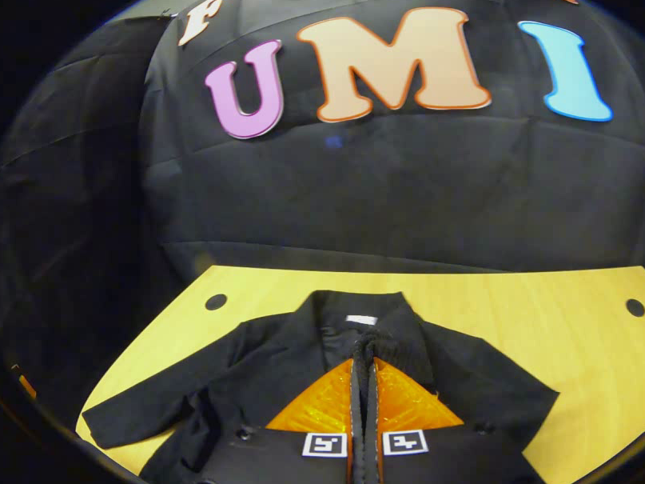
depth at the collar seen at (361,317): 15.1 in
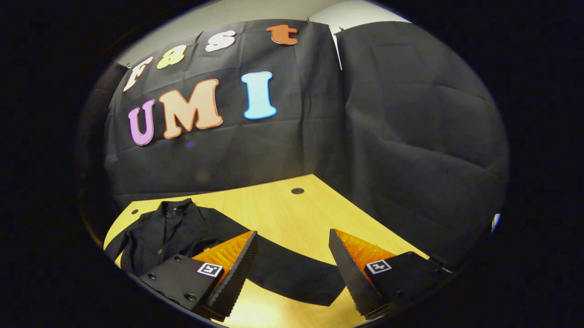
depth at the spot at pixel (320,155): 31.5 in
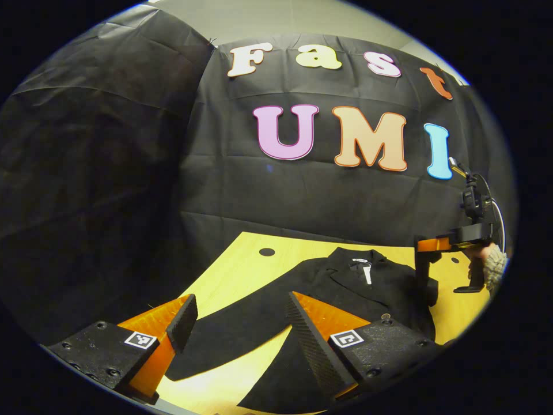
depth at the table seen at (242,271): 17.4 in
